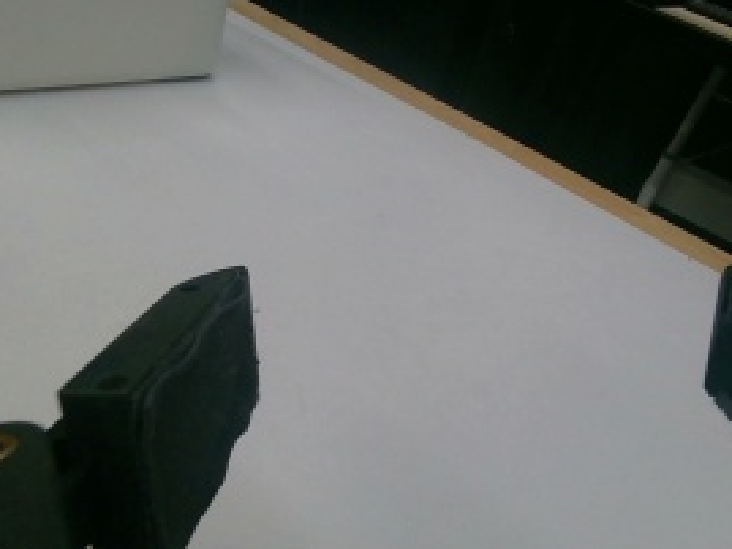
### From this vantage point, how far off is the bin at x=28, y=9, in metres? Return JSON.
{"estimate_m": 0.333}

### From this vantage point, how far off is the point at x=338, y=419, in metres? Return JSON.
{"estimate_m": 0.224}

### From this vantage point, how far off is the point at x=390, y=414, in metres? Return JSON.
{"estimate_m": 0.232}

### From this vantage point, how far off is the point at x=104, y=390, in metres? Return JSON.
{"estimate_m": 0.065}

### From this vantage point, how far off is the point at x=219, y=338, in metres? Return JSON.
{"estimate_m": 0.085}

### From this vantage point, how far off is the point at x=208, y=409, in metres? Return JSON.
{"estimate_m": 0.081}

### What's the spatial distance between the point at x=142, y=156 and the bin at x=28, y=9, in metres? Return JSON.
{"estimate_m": 0.097}

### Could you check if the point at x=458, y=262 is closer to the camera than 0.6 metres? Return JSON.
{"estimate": true}

